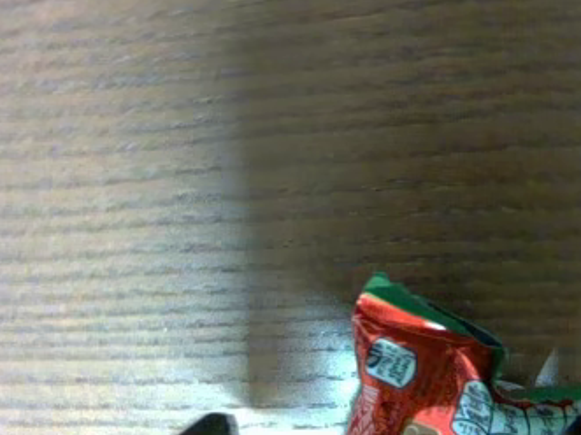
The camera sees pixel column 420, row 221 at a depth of 9 cm.
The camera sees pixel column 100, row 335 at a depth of 11 cm.
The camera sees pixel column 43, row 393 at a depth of 12 cm.
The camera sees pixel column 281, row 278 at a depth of 10 cm.
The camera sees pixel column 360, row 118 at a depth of 9 cm.
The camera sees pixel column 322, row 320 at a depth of 10 cm.
